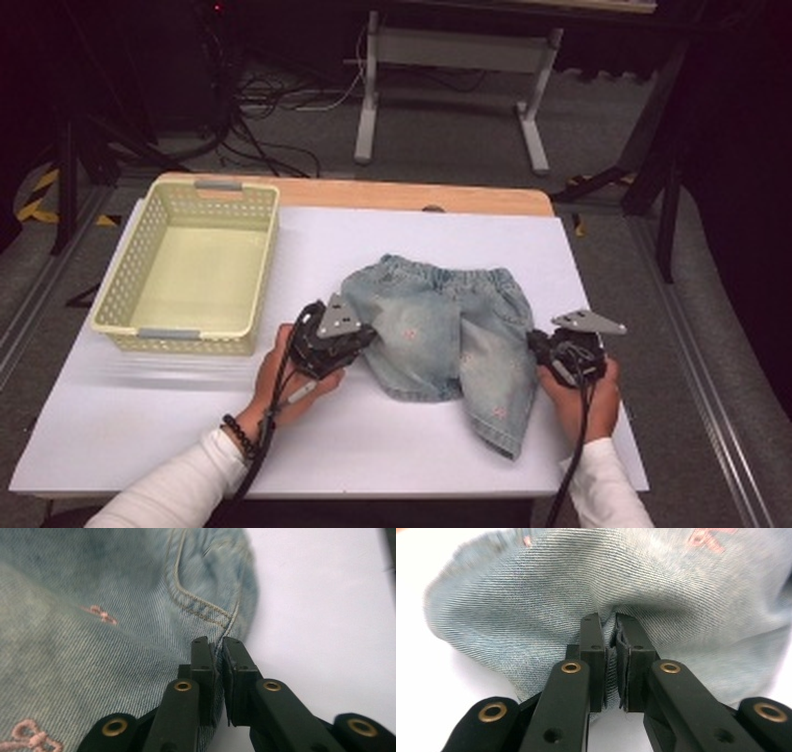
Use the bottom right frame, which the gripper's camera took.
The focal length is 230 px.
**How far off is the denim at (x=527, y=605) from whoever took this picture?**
112 millimeters

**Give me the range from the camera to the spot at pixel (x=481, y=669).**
159 millimeters

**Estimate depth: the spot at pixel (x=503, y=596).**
107 millimeters

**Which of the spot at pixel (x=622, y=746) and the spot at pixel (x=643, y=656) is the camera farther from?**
the spot at pixel (x=622, y=746)

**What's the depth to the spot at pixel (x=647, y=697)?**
84 millimeters

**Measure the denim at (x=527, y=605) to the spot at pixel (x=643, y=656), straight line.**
62 millimeters

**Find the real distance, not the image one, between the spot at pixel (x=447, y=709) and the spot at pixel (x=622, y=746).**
113 millimeters

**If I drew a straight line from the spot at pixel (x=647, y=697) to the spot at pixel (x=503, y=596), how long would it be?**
79 millimeters

